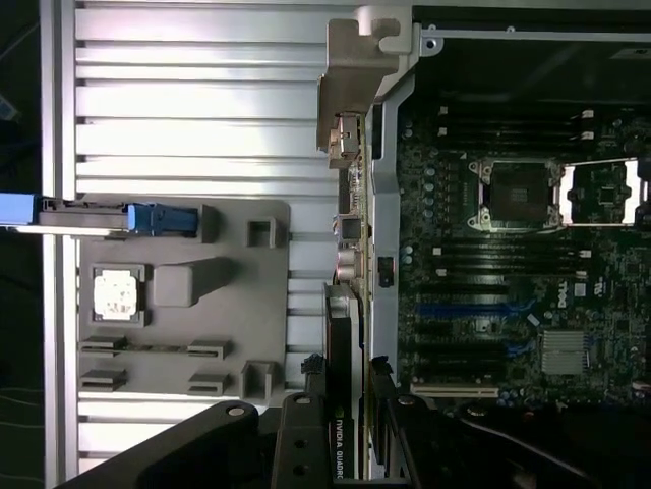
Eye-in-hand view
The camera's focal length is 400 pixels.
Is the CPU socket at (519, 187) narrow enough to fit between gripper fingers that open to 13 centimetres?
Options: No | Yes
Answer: Yes
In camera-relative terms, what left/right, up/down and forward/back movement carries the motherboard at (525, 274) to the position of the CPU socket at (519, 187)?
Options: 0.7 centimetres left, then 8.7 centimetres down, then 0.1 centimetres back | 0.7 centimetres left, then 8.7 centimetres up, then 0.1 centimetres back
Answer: 0.7 centimetres left, then 8.7 centimetres up, then 0.1 centimetres back
